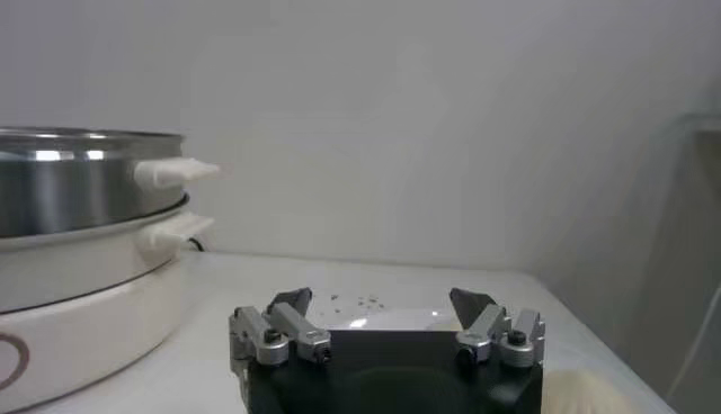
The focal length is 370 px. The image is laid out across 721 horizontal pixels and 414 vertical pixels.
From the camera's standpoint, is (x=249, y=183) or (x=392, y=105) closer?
(x=392, y=105)

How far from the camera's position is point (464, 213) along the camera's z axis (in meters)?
0.63

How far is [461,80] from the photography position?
588 mm

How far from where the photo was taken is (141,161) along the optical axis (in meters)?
0.32

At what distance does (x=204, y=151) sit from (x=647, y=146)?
737 millimetres

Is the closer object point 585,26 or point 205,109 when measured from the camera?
point 585,26

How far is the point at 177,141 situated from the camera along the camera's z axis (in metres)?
0.37

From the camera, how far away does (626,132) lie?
57.8cm

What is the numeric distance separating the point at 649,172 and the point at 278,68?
0.63 metres

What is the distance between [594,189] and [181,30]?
73.7 centimetres

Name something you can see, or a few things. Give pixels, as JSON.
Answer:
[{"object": "baozi", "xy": [586, 395]}]

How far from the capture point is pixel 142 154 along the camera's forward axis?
32.1 cm

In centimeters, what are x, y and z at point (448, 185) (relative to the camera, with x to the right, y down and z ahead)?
(14.2, -4.0, 62.4)

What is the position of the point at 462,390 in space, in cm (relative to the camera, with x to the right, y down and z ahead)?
(3.4, 6.3, 12.7)

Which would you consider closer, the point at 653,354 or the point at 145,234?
the point at 145,234

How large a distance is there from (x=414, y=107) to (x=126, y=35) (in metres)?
0.51

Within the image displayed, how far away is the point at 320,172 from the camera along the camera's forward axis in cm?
64.2

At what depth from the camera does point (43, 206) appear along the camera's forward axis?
26.8cm
